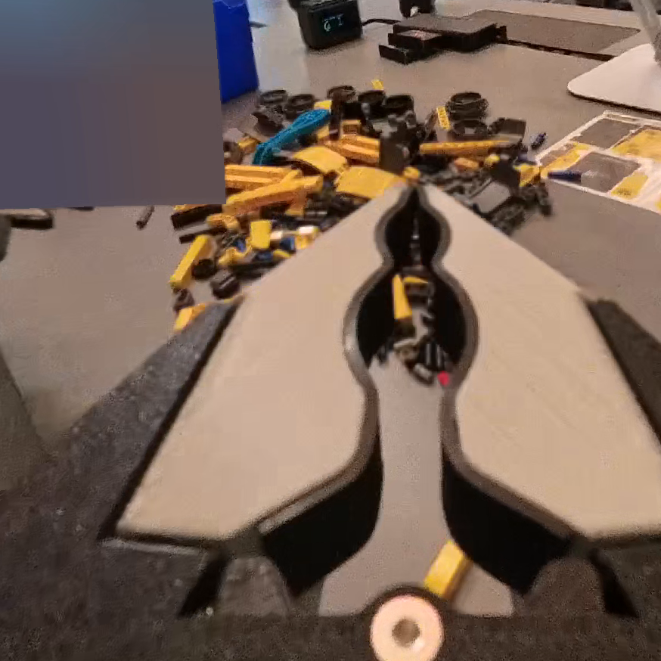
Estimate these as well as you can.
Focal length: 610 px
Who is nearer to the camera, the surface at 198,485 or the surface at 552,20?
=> The surface at 198,485
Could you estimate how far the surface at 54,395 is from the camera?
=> Roughly 35.1 cm
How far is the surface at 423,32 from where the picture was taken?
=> Roughly 68.3 cm
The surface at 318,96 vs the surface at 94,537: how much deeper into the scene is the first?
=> Roughly 56.4 cm
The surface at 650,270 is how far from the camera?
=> Roughly 31.6 cm
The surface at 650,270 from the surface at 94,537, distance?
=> Roughly 32.4 cm
